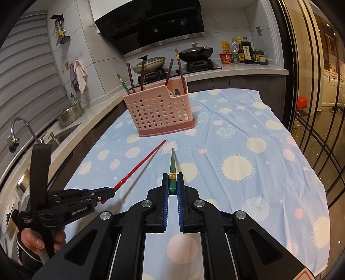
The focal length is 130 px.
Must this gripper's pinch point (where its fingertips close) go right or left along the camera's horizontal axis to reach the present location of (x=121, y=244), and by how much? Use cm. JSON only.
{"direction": "left", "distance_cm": 2.5}

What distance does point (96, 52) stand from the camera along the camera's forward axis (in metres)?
0.779

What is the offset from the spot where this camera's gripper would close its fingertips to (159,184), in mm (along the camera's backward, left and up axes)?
(-131, 28, -43)

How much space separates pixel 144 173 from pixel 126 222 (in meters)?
0.239

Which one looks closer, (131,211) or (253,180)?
(131,211)

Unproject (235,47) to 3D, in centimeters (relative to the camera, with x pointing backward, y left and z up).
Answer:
(-95.7, -61.5, 96.9)

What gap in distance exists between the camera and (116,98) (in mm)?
873

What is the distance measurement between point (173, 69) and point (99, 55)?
0.755 meters

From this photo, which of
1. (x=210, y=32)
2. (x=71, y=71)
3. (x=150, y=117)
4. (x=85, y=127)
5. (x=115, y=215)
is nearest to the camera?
(x=115, y=215)

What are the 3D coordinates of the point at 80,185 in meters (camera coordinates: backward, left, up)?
(-0.315, 0.277, -0.119)

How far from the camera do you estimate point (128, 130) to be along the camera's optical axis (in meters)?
0.498

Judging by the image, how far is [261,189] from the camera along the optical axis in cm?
18.5

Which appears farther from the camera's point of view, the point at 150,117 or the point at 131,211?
the point at 150,117

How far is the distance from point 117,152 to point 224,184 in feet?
1.047

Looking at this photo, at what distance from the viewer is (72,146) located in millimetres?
486

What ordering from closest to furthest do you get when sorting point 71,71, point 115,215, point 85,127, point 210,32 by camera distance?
point 115,215, point 85,127, point 71,71, point 210,32

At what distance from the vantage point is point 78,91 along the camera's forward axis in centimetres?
88.2

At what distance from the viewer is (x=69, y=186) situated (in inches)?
12.72

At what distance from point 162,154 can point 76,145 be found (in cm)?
46.4

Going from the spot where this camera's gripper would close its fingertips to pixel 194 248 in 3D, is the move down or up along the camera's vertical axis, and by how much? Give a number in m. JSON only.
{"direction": "down", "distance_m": 0.112}

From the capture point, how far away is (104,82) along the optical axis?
910mm

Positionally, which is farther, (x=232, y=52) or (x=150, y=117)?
(x=232, y=52)

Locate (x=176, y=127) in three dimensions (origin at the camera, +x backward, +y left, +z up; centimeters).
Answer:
(-39.6, -0.9, 5.1)

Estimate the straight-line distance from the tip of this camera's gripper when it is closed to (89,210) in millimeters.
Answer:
121

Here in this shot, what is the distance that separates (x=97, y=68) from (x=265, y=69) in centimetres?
126.2

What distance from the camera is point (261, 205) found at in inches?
6.42

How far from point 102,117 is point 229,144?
0.711 meters
